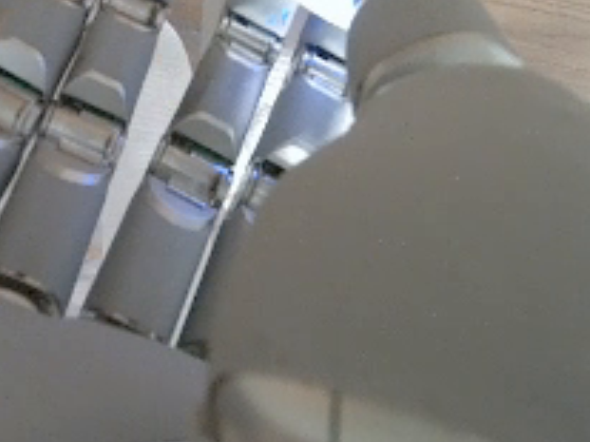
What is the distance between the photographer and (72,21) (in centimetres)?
11.6

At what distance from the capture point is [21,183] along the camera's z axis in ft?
0.326

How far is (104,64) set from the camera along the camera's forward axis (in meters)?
0.116

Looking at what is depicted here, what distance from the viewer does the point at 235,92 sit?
5.05 inches

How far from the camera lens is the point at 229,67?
0.426 feet

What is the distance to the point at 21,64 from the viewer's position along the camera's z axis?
4.09 inches
